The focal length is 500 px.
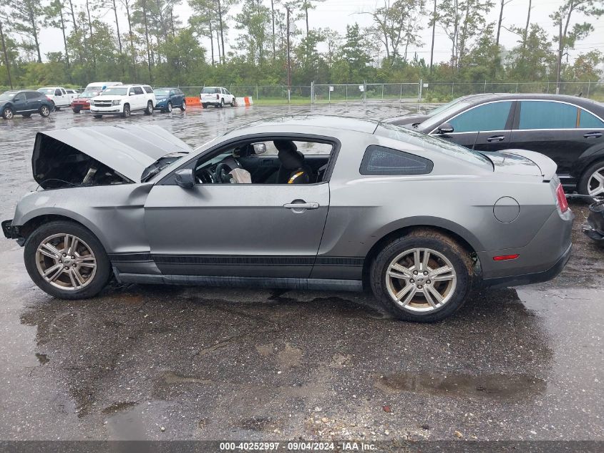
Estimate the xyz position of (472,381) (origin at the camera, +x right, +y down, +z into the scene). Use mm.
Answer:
(1085, 987, 3151)

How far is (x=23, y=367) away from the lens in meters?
3.41

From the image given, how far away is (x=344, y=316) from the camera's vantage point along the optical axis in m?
4.06

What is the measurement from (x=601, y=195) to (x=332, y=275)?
5215mm

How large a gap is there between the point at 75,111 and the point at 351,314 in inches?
1365

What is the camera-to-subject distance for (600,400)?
115 inches

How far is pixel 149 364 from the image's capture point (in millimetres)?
3402

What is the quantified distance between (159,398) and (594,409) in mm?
2564

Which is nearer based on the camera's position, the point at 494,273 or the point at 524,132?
the point at 494,273

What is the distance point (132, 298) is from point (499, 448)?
322 centimetres

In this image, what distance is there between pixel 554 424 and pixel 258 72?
64.3m

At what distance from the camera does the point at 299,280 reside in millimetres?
4043

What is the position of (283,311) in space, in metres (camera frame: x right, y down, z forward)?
(-0.15, 0.72, 4.17)

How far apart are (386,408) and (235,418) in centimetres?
88

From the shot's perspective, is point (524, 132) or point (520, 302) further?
point (524, 132)

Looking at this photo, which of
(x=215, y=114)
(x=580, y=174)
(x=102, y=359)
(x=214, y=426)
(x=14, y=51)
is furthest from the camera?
(x=14, y=51)

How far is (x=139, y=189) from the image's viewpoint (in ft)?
13.6

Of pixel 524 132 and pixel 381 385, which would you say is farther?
pixel 524 132

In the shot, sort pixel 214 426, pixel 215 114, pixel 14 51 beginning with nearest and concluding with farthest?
pixel 214 426
pixel 215 114
pixel 14 51

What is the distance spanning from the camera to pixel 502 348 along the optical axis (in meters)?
3.55

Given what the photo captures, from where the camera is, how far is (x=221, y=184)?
13.3 feet

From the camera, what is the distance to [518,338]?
3.69m

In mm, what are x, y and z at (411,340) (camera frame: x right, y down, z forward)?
(812, 841, 3663)
